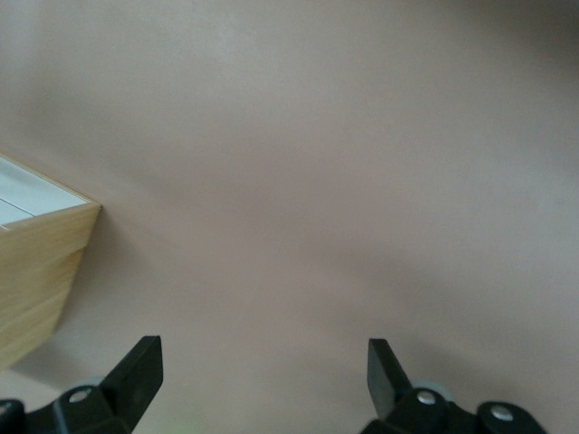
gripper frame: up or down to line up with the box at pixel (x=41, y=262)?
down
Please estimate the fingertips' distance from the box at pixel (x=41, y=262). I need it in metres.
0.424 m
